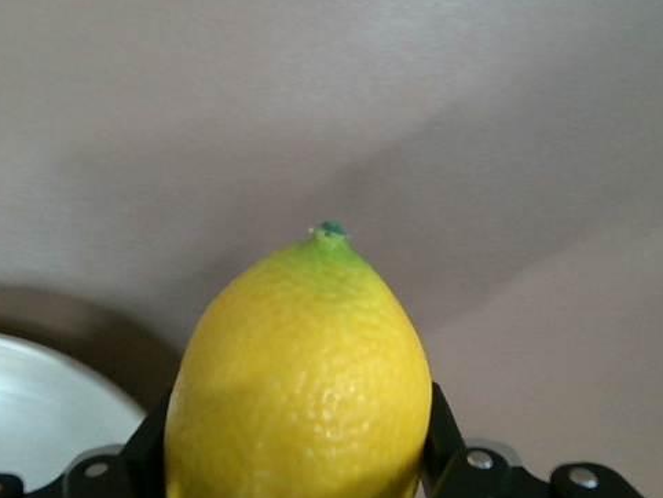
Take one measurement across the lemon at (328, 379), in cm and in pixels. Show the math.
Real size ≈ 5.8 cm
Opposite edges: (176, 379), (429, 379)
Size in pixels = 429 - 176 = 253 px
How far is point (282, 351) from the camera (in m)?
0.11
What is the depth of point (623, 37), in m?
0.22
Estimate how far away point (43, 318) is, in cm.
22.8
